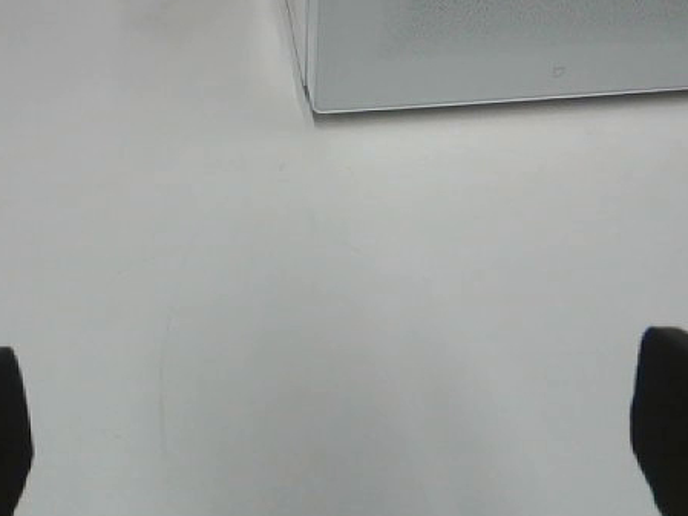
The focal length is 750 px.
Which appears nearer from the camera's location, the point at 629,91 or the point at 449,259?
the point at 449,259

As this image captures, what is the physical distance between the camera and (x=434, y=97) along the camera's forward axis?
42.8 centimetres

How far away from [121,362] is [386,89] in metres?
0.20

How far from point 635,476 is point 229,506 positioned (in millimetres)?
163

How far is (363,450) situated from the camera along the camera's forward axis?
0.32 m

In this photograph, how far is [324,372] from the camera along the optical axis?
0.34 meters

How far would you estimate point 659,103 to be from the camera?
1.500 feet

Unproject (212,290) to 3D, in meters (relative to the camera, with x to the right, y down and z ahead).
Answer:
(-0.063, 0.015, 0.364)

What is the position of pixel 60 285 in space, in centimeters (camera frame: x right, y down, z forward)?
(-13.5, 1.3, 36.2)

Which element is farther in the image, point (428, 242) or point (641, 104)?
point (641, 104)

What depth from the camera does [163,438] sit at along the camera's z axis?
0.32 metres

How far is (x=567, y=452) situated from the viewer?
325mm

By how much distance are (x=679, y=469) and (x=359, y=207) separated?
0.29 m

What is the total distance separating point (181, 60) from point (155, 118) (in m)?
0.05

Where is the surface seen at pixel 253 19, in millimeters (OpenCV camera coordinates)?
(-60, -159, 491)

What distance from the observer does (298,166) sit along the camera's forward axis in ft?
1.36

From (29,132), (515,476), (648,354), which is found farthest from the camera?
(29,132)

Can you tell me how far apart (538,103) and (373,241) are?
150mm

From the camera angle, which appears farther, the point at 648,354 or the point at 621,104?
the point at 621,104

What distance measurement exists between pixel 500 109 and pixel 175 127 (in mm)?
192

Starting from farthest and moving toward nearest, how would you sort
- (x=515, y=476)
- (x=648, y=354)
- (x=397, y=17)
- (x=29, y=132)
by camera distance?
(x=29, y=132) > (x=397, y=17) > (x=515, y=476) > (x=648, y=354)

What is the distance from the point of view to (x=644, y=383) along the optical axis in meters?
0.12

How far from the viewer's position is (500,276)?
0.38 m
